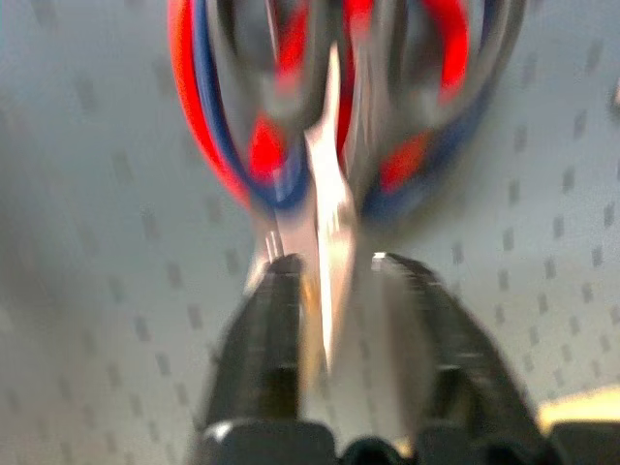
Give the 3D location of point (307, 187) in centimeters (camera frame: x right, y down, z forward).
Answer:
(-0.1, -1.5, 12.3)

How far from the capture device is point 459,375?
6.7 cm

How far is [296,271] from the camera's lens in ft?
0.303

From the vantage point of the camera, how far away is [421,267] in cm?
9.6

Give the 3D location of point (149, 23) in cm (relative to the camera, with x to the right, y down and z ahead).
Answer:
(-5.3, -7.1, 12.6)

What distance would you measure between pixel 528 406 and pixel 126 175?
153 millimetres

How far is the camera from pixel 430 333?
0.242 ft

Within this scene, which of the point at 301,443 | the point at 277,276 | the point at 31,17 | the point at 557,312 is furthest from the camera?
the point at 557,312

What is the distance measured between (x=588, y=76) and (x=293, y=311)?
17.2 centimetres

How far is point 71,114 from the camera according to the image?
140mm

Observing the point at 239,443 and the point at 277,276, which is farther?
the point at 277,276

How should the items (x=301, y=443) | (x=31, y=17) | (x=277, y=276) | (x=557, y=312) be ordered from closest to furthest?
(x=301, y=443)
(x=277, y=276)
(x=31, y=17)
(x=557, y=312)

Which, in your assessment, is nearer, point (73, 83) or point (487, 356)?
point (487, 356)

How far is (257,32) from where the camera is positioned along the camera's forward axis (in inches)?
4.44

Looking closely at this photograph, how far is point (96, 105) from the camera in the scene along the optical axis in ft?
0.458

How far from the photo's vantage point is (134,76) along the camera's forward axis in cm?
13.5

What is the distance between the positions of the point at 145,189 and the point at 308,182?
2.99 inches

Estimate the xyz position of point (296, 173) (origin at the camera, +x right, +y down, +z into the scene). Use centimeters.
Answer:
(-0.4, -1.9, 12.2)

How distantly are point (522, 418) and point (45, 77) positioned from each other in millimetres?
170

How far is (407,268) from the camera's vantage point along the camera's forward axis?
9.7 centimetres

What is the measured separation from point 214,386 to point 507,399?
49 mm

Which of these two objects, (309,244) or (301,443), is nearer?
(301,443)
